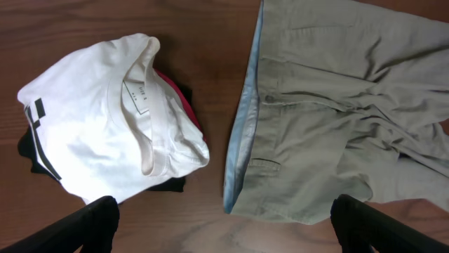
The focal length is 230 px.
**Question:** For the longest reach from an image edge to the grey-green fabric at <351, 140>, should the arm enter from the left or right edge?
**Answer:** left

**Question:** Which half of the picture (left or right) would you mask so that the white garment at <119, 137> disappears?
**Answer:** left

